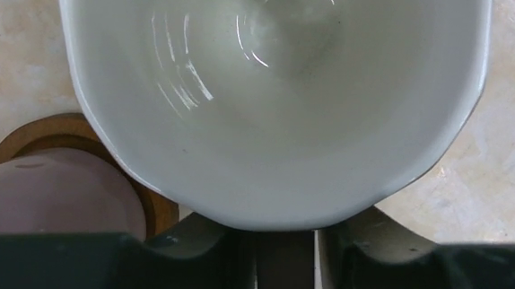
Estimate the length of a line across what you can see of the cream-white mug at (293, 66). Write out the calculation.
Physical size ≈ 7.9 cm
Endpoints: (71, 66), (485, 66)
Apparent size = 485 − 71 = 414 px
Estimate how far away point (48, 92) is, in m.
0.21
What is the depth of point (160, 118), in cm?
8.5
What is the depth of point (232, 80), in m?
0.11
